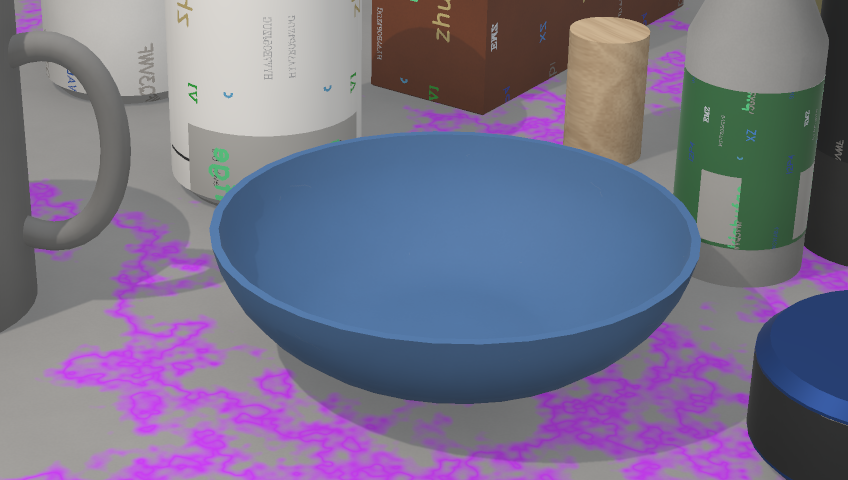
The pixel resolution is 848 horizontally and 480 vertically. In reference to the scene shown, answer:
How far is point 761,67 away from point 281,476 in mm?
217

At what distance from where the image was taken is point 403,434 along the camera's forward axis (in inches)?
21.94

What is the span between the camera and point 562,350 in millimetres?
528

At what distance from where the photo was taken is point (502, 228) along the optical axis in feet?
2.142

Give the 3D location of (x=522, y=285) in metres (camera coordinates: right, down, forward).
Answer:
(0.035, 0.016, 0.638)

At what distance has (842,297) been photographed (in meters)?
0.569

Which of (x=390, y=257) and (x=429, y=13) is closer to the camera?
(x=390, y=257)

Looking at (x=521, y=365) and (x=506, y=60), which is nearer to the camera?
(x=521, y=365)

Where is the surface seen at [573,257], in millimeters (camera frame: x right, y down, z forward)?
(52, 6, 637)

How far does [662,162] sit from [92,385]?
0.911 ft

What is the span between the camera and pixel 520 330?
61.0cm

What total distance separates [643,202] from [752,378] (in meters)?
0.095

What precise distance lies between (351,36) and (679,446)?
0.716ft

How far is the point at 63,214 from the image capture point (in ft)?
2.277

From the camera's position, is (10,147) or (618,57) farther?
(618,57)

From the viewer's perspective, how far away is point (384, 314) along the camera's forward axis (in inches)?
24.34

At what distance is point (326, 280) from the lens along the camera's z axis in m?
0.628
